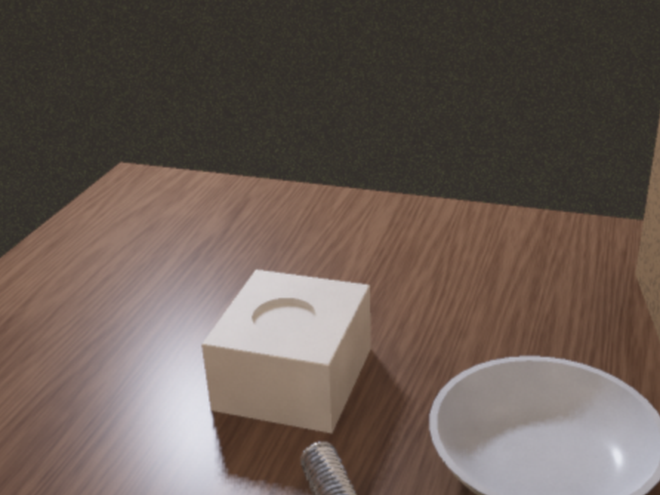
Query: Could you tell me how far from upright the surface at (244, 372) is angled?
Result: approx. 0 degrees
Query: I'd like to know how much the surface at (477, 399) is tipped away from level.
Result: approx. 48 degrees
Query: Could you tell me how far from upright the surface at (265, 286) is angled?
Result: approx. 90 degrees
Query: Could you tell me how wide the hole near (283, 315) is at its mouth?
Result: approx. 1 inch
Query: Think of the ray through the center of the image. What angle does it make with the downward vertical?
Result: approx. 60 degrees
